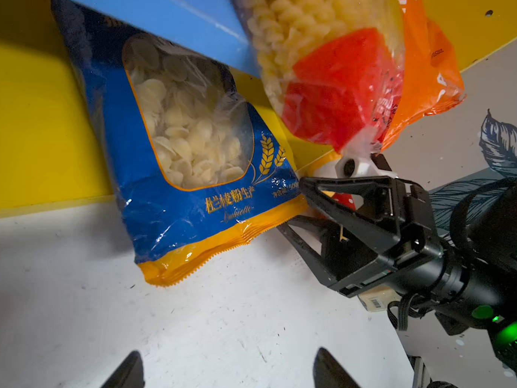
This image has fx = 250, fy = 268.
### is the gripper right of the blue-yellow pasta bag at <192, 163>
yes

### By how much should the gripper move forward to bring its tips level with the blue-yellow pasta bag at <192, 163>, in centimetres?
8.7

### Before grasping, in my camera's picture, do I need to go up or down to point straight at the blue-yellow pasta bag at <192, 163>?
up

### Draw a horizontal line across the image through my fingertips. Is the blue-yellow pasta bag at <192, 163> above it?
yes

